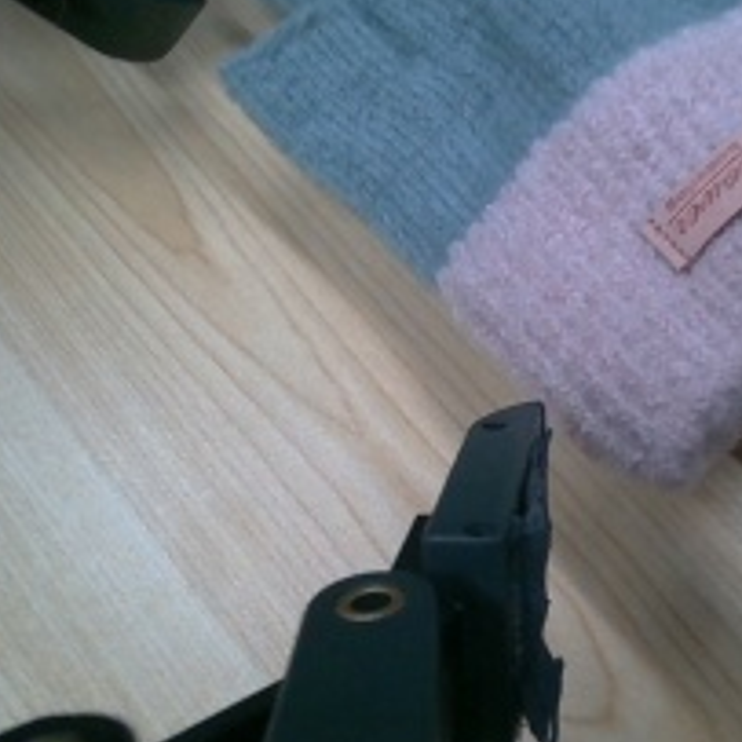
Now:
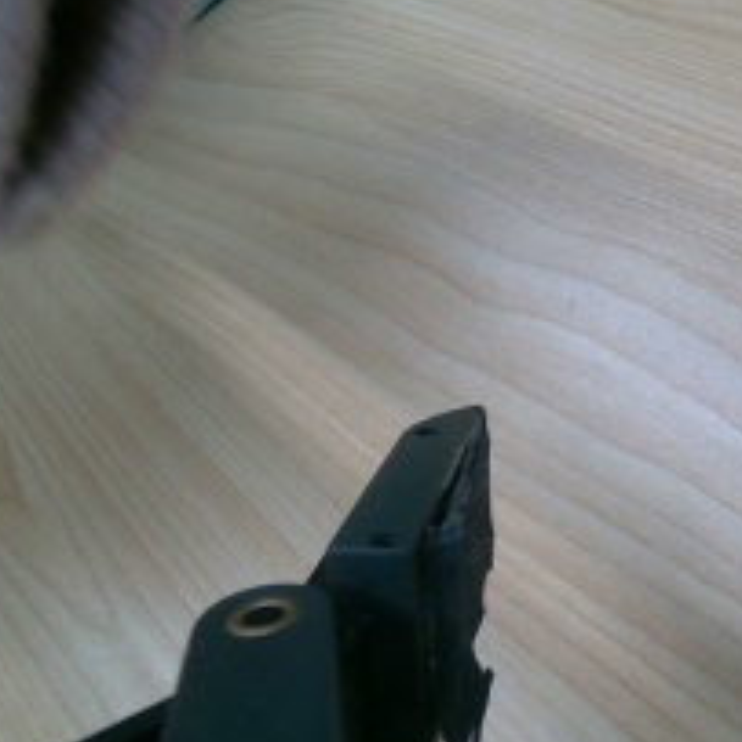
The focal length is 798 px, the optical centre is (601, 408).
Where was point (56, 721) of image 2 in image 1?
[291, 520]
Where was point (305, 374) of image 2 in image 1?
hidden
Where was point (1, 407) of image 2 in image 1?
[161, 138]
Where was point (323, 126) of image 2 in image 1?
out of view
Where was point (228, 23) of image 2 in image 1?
out of view
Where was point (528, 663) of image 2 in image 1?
out of view
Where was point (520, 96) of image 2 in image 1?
out of view
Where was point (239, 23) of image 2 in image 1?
out of view
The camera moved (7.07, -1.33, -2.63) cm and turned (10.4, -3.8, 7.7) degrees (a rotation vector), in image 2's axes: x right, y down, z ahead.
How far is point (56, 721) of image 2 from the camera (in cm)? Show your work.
In image 1: (291, 520)
Lens distortion: small
With the camera's turn undone = (291, 520) rotated by (-10.4, 3.8, -7.7) degrees = (365, 707)
Parallax in x = 365 - 56 = 309 px
Pixels from centre = 365 - 601 = -236 px
Depth = (focal length · move right - pixels from centre · move ahead) / parallax = (798 · 7.07 - (-236) · (-2.63)) / 309 = (5641.86 - 620.68) / 309 = 5021.18 / 309 = 16.2 cm
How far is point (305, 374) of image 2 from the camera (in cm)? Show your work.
In image 1: hidden, so can't triangulate
Depth ≈ 19.3 cm
